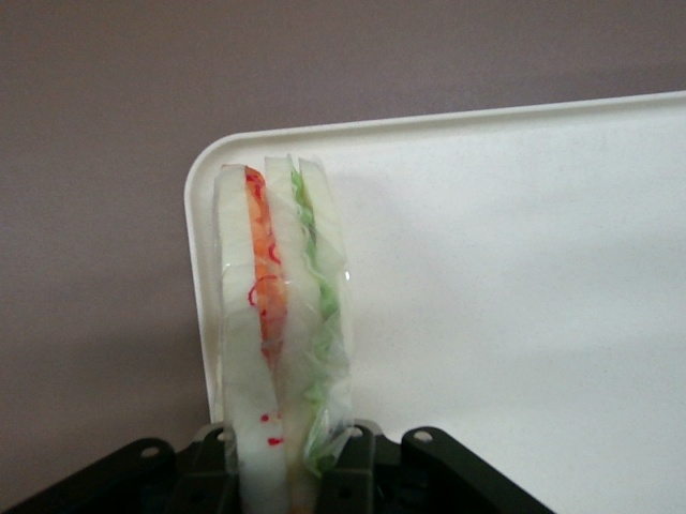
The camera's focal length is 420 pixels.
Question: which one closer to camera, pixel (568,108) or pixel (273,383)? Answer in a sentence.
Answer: Pixel (273,383) sits closer.

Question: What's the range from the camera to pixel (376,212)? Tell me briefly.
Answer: Roughly 23.7 cm from the viewpoint.

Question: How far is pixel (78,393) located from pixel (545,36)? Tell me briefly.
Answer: Around 34.0 cm, point to point.

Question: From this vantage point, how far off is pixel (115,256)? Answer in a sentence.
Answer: The camera is 24.0 cm from pixel (115,256).

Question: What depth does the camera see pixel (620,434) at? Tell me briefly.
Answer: Approximately 24.3 cm.

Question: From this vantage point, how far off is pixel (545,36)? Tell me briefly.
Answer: Depth: 23.7 cm.

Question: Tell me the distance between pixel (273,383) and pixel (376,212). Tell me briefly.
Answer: Approximately 14.5 cm.

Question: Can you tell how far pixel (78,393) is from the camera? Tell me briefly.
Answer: Close to 24.2 cm.

